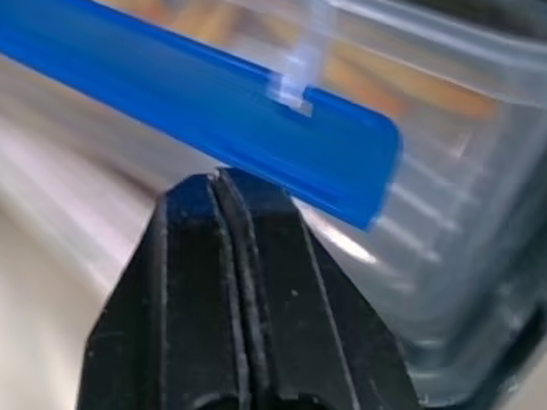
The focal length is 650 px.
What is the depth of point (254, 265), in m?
0.068
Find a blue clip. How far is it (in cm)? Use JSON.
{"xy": [137, 76], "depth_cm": 12.0}
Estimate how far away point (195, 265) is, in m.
0.068
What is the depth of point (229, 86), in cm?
10.9
